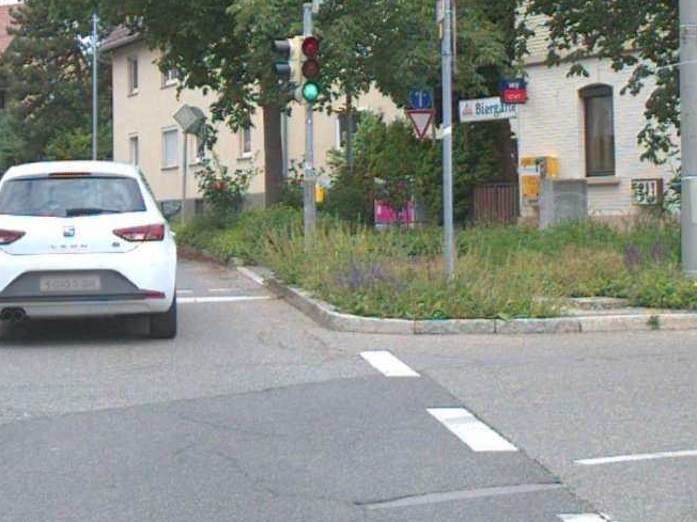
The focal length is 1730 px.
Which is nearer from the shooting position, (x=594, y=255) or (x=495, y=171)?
(x=594, y=255)

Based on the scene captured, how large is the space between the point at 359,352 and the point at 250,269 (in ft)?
33.8

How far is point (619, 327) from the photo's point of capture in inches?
587

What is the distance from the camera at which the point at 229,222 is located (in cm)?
2852

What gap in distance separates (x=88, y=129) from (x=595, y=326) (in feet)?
201

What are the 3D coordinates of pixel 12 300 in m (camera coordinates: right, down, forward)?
(-2.58, 0.29, 13.14)

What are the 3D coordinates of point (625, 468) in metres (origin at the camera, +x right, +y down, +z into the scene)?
(1.30, 0.93, 8.33)

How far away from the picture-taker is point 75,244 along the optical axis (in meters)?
13.1

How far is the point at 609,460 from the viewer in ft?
27.9

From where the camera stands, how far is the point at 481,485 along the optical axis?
7955 millimetres

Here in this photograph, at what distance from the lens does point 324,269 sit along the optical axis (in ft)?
55.7

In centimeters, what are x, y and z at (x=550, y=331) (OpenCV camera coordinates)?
(165, 55, 1447)

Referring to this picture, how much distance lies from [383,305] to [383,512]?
7.66 m

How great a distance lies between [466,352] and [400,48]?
48.3 ft

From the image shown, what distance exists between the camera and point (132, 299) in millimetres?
13262

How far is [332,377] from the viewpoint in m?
11.7

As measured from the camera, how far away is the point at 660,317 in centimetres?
1532

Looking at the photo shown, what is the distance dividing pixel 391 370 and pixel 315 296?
4.83 meters

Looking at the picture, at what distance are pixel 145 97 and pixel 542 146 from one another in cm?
2806
